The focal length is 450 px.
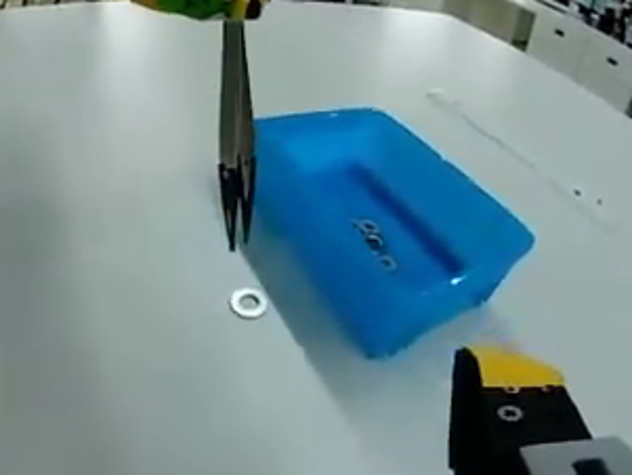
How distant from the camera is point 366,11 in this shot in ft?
2.913

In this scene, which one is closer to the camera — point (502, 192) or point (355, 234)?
point (355, 234)

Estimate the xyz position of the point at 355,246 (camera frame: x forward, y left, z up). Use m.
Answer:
(0.219, -0.020, -0.005)

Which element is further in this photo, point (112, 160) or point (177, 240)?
point (112, 160)

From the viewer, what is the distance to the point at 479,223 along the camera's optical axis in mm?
281

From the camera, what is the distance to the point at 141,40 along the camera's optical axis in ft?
1.623

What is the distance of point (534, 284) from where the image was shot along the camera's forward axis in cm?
30.2

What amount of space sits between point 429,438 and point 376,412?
0.030 m

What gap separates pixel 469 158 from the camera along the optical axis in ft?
1.416

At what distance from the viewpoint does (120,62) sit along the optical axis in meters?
0.430

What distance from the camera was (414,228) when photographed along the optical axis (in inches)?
12.42

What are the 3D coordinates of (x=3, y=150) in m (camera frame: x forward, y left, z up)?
(0.269, 0.234, 0.059)

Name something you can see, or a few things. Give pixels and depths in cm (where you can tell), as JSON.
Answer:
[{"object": "tweezers", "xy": [236, 148]}, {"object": "washer", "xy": [250, 305], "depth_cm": 23.4}, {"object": "container", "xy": [456, 274]}]

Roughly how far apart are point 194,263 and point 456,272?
0.560ft

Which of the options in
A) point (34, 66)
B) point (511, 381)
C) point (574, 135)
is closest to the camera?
point (511, 381)

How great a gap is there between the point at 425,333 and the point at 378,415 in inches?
2.29

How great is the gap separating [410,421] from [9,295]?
21.2 cm

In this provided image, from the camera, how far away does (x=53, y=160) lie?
27.9cm
